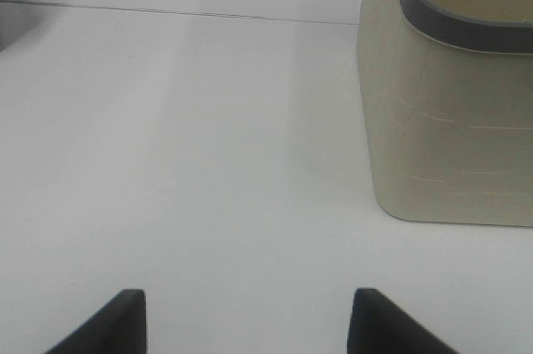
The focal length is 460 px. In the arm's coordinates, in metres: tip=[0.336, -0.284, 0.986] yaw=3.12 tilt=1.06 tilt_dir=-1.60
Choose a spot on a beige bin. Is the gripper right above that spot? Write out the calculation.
Beige bin: pixel (451, 116)
Where the gripper would land: below the picture
Offset right in the picture: about 0.153 m
Offset up in the picture: about 0.208 m
Picture right, in the arm's axes = (cos(yaw), sin(yaw)) = (cos(3.12), sin(3.12)) = (-1.000, 0.022)
Picture up, in the arm's axes = (-sin(yaw), cos(yaw)) = (-0.022, -1.000)
Move = offset right * picture right + offset up * picture up = 0.153 * (-1.000, 0.022) + 0.208 * (-0.022, -1.000) = (-0.158, -0.205) m
New position = tip + move = (0.336, -0.284) + (-0.158, -0.205) = (0.178, -0.489) m
Length of the move = sqrt((-0.158)^2 + (-0.205)^2) = 0.259 m
Lined up (within 0.02 m)? 0.259 >= 0.02, so no
